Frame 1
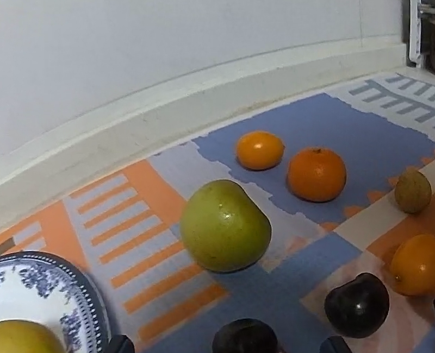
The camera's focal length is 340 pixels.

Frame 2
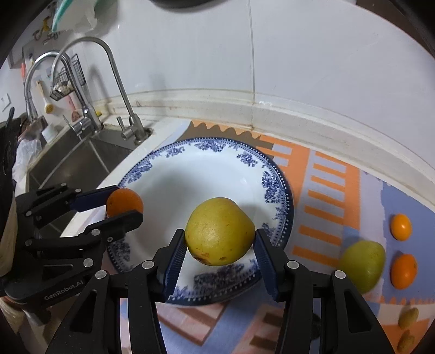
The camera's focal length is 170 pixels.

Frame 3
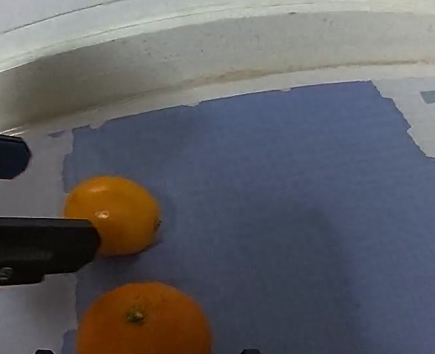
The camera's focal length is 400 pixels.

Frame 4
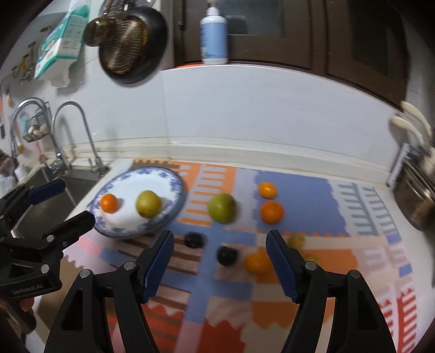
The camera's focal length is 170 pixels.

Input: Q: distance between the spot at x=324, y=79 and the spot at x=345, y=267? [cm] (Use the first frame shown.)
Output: 34.0
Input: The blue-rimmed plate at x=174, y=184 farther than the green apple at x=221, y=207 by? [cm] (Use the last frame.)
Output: 9.1
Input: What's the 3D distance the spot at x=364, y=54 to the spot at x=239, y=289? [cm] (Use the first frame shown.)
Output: 45.2
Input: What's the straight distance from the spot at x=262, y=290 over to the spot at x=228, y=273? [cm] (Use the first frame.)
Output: 2.3
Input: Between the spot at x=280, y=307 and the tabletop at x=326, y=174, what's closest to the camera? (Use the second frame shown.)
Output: spot at x=280, y=307
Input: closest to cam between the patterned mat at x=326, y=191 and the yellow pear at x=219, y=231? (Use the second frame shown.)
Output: yellow pear
